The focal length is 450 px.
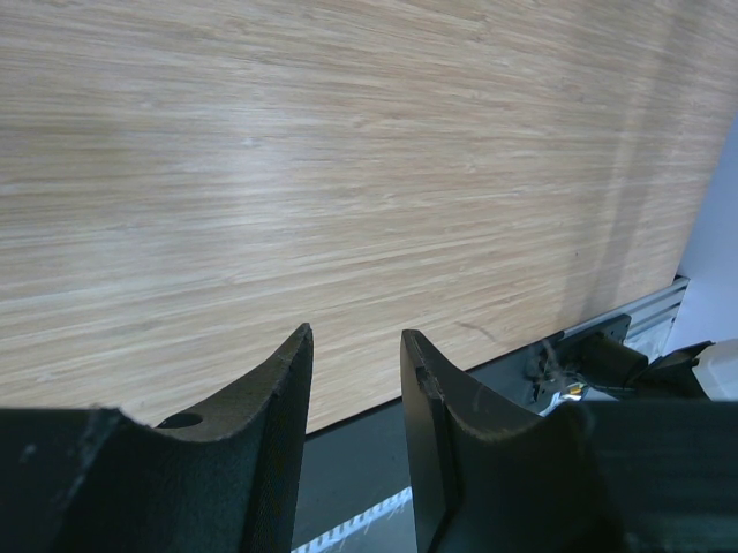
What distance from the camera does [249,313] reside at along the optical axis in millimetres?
263

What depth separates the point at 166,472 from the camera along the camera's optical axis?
0.04 meters

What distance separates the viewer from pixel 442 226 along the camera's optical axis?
33.5 centimetres

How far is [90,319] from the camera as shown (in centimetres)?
21.1

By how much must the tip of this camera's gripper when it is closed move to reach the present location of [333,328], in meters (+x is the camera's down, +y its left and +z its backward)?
(0.015, 0.021, -0.157)

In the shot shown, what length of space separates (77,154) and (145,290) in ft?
0.23

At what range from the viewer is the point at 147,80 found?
19.1cm

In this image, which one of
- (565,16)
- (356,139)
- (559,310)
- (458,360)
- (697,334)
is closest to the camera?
(356,139)

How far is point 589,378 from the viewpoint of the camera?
0.53 meters

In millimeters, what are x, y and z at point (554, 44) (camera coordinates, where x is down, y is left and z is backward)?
(-177, -139, -338)

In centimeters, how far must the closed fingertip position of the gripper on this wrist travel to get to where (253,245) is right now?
12.2

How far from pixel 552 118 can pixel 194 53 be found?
286 mm

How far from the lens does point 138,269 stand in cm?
21.6

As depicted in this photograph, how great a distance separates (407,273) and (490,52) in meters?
0.16

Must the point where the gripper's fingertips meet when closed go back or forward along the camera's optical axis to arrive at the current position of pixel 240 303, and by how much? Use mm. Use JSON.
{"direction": "forward", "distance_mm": 107}

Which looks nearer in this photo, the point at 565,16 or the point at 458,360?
the point at 565,16

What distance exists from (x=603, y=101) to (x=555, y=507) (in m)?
0.45

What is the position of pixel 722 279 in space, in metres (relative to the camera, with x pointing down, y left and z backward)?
(0.000, -0.547, -0.695)

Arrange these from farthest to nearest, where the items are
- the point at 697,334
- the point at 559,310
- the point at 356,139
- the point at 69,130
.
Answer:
the point at 697,334, the point at 559,310, the point at 356,139, the point at 69,130

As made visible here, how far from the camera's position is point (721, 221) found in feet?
2.21

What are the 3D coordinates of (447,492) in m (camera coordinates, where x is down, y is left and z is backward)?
(0.033, -0.012, -0.069)

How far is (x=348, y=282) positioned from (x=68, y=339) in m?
0.16

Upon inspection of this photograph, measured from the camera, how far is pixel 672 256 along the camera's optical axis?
65.3 centimetres

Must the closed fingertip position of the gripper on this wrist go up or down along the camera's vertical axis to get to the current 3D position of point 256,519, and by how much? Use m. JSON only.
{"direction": "down", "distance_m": 0.018}

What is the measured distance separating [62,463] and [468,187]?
330 millimetres

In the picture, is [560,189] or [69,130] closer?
[69,130]
